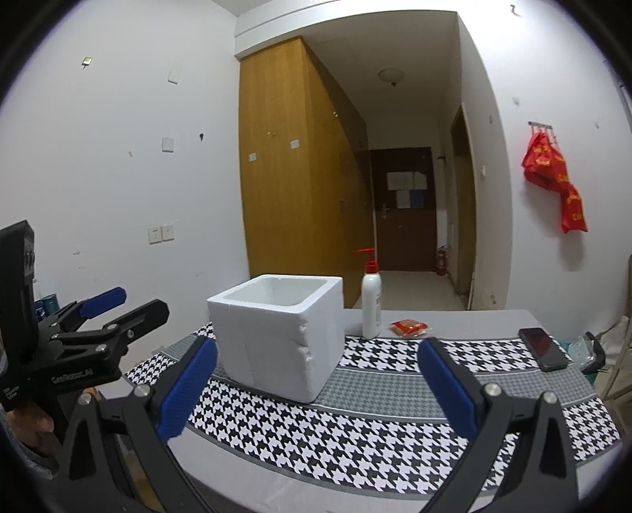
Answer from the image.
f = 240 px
Prompt: Farther one, the spot at [505, 138] or the grey table located at [474, 320]?
Response: spot at [505, 138]

Prompt: Depth to the white pump bottle located at [371, 304], please. Measure in inches. Number only.
Response: 19.8

Prompt: Tell me how far into the scene the small red soft packet located at [409, 327] sits, measured from the camera. Measure in inches. Number only.
Response: 19.9

Prompt: Has the spot at [418, 377] got more than 30 inches of space between it and the camera?
Response: Nope.

